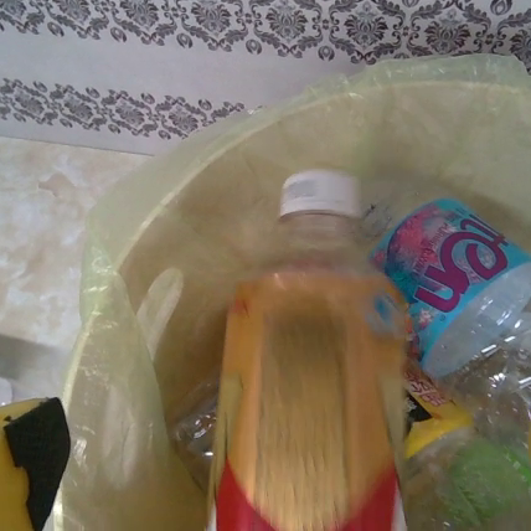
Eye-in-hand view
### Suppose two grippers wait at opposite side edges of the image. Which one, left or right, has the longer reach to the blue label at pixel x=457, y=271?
left

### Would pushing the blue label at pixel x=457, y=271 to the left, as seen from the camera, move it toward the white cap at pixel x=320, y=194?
yes

